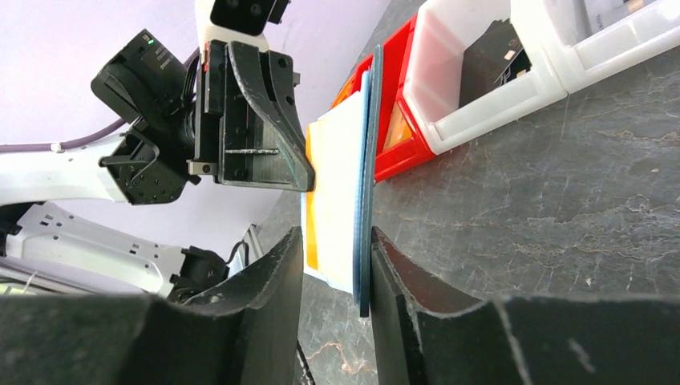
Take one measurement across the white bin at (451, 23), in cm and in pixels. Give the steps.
Physical span ≈ 12.0 cm
Opposite edges: (403, 90), (539, 31)
Apparent span = √((539 − 403)² + (90 − 31)²) = 148 px
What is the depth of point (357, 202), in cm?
13.3
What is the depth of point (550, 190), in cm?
24.9
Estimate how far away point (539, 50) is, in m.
0.241
